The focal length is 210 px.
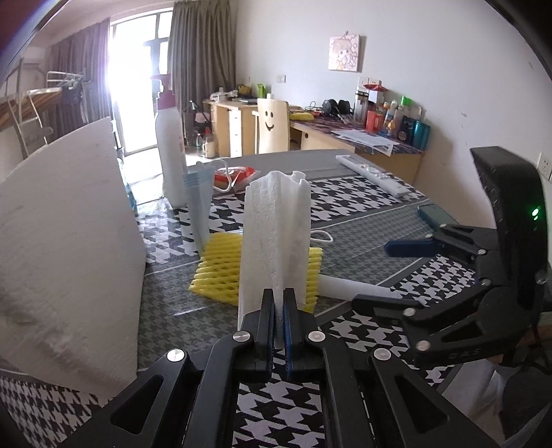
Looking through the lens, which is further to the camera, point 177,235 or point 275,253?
point 177,235

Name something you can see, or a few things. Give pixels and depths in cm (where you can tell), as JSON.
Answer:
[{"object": "large white foam board", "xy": [66, 248]}, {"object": "folded white tissue sheet", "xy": [273, 241], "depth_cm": 12.3}]

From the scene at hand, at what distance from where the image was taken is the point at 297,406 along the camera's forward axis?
4.54 inches

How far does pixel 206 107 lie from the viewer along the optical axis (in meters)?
2.64

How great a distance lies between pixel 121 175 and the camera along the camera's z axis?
0.15 meters

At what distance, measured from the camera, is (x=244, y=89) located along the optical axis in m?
2.31

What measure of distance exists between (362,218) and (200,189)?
224mm

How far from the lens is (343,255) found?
23.4 cm

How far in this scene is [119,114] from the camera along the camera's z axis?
2.28m

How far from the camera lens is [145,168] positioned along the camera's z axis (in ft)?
7.69

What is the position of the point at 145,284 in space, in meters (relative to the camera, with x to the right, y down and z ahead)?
(-0.138, 0.046, 0.186)

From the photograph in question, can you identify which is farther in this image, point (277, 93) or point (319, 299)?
point (277, 93)

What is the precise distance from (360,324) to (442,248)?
0.335 ft

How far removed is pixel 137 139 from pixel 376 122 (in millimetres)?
3652

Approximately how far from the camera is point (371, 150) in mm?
634

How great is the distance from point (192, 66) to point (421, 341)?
387.0 centimetres

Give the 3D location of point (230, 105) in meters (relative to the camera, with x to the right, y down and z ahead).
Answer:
(-0.447, -1.277, 1.688)

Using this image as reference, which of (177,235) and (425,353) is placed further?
(177,235)
